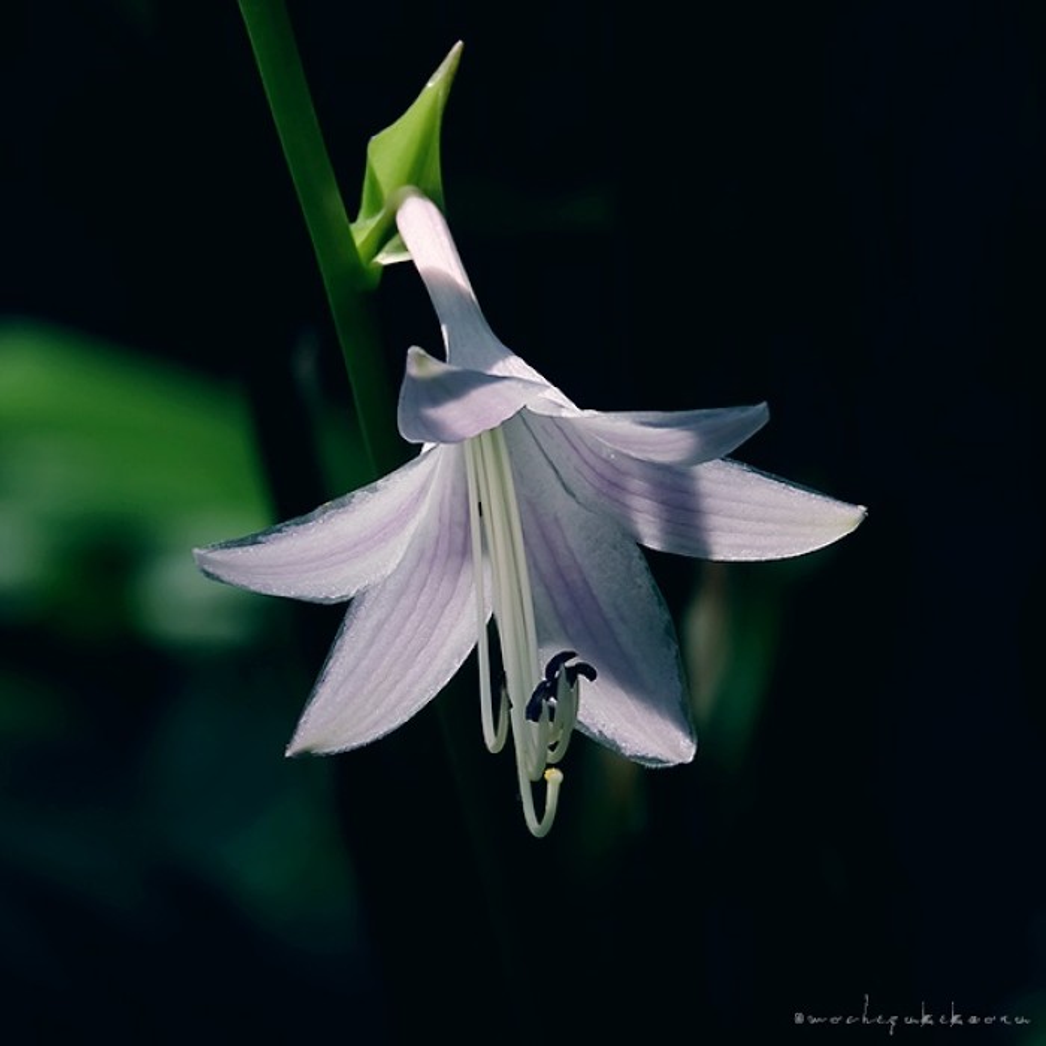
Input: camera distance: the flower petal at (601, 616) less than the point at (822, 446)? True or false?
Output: true
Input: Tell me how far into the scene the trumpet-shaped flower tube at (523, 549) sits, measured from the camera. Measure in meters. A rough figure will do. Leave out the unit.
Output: 0.17
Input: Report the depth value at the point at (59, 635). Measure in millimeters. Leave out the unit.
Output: 209
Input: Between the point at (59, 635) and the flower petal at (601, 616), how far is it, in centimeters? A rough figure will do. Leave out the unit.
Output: 6
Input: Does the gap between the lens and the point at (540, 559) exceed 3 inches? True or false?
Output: true
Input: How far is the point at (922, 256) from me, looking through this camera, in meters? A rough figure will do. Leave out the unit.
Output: 0.22
